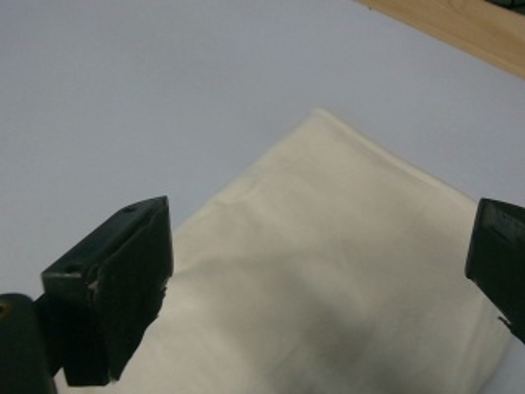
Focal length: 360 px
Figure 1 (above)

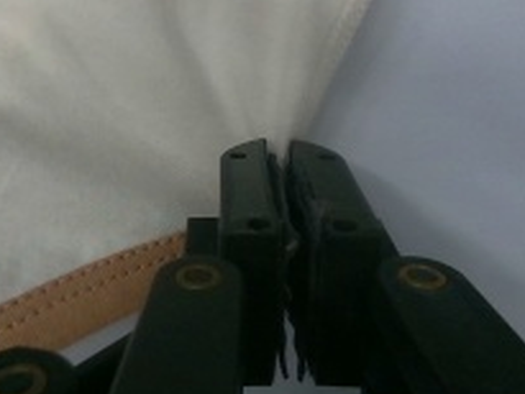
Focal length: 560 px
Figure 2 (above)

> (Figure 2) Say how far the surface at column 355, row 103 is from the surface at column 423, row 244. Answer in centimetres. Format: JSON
{"answer_cm": 3.3}
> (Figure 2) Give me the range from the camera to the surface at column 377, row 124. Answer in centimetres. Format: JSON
{"answer_cm": 11.9}
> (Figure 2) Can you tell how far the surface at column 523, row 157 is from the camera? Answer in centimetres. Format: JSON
{"answer_cm": 11.8}
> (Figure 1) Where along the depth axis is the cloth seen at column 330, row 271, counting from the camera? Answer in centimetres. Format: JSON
{"answer_cm": 18.5}
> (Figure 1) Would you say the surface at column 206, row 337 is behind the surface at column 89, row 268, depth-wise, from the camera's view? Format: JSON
{"answer": true}
